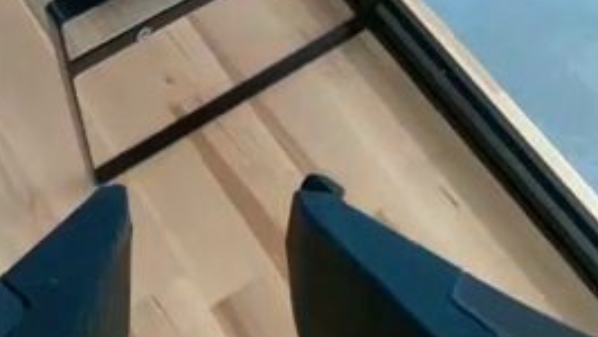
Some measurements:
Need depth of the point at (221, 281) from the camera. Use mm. 414
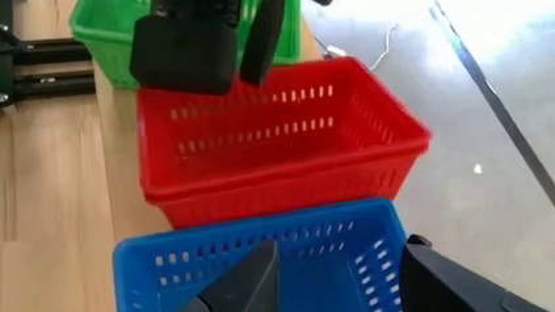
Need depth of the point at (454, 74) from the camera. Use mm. 2048
